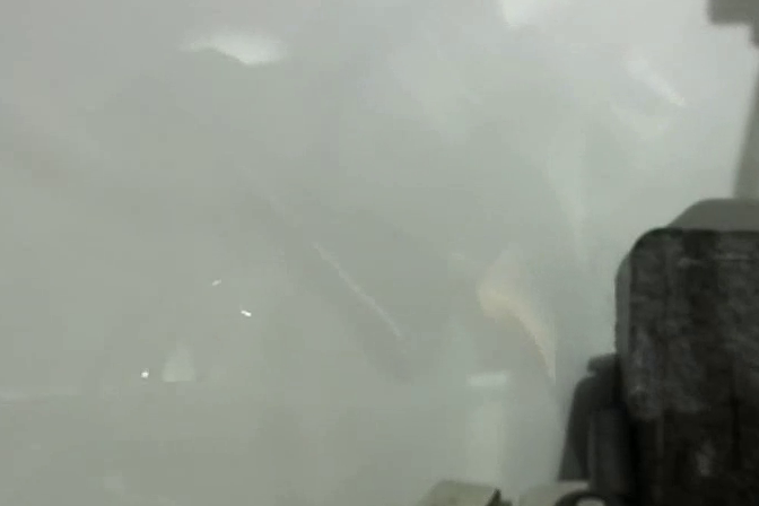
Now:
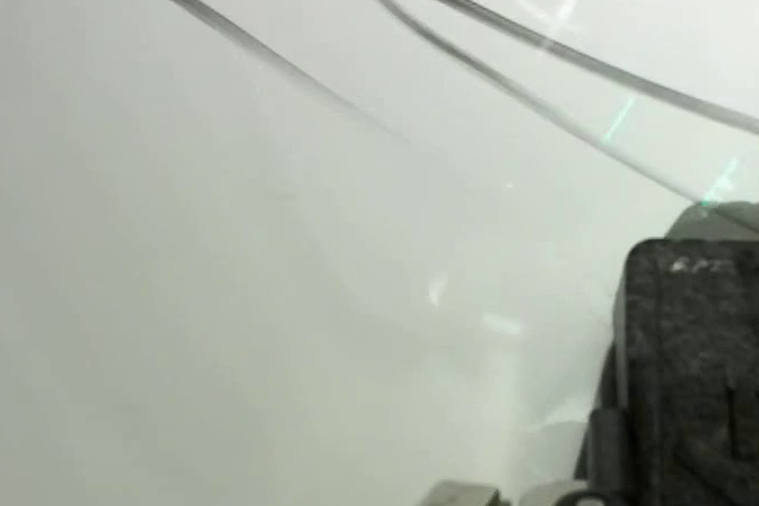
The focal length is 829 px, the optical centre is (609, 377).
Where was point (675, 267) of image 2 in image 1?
moved
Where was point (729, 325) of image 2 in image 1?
moved
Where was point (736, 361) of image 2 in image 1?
moved
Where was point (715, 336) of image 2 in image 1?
moved
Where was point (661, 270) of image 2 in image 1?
moved
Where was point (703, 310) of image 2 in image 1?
moved
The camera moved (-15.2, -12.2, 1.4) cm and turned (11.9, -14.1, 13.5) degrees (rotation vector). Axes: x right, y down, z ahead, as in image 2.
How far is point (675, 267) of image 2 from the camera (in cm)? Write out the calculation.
In image 1: it moved, so can't triangulate
Depth by eye ~ 16.7 cm
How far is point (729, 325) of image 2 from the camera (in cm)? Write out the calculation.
In image 1: it moved, so can't triangulate
Depth by eye ~ 16.5 cm
